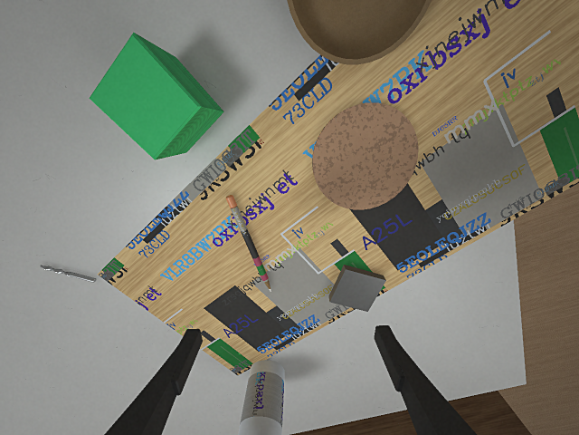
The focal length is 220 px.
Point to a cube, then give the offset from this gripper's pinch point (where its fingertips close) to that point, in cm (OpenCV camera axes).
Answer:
(155, 100), offset (-8.0, -13.4, 1.2)

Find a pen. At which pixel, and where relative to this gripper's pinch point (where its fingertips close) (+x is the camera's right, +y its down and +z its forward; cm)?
(248, 239), offset (-3.9, -4.2, 9.3)

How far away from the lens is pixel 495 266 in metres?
0.225

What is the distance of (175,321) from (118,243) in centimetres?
11.4

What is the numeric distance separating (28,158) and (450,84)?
361 millimetres

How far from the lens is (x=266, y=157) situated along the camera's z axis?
0.188 meters

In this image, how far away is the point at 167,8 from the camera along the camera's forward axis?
0.152m

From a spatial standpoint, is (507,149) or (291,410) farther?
(291,410)

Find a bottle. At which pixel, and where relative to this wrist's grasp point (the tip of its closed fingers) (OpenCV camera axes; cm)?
(263, 400), offset (-2.8, 14.3, 12.7)

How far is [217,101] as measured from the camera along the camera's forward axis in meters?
0.173

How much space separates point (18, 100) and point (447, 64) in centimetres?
33.8

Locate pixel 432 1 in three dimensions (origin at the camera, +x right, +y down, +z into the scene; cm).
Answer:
(9.7, -14.6, 14.6)

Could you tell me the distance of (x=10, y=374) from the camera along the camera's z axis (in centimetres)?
31.5

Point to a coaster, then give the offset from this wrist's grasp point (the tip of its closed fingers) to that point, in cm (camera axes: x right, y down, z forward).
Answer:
(365, 156), offset (6.4, -11.4, 6.3)

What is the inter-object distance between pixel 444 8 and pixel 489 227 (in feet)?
0.603

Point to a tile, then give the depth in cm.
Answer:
[356,288], 22.9 cm

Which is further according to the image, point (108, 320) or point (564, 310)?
point (564, 310)

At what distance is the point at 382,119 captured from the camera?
0.559 ft

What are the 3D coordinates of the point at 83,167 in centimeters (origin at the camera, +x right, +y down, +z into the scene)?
(-18.6, -4.5, 19.6)

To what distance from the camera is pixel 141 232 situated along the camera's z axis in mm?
219

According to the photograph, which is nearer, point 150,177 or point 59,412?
point 150,177

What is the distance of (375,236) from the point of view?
0.703 ft
